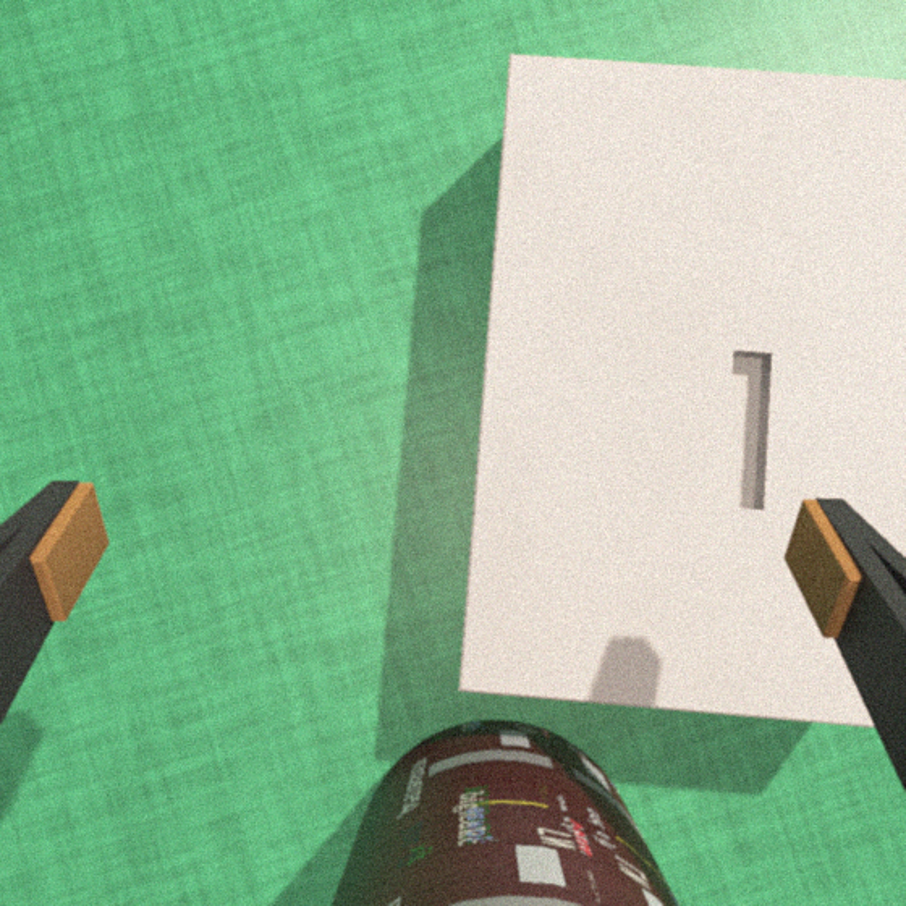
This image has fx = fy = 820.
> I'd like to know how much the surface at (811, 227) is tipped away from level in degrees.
0°
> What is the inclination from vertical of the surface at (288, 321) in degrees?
90°
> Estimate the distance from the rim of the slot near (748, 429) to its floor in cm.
0.6 centimeters
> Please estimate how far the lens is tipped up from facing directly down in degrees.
5°
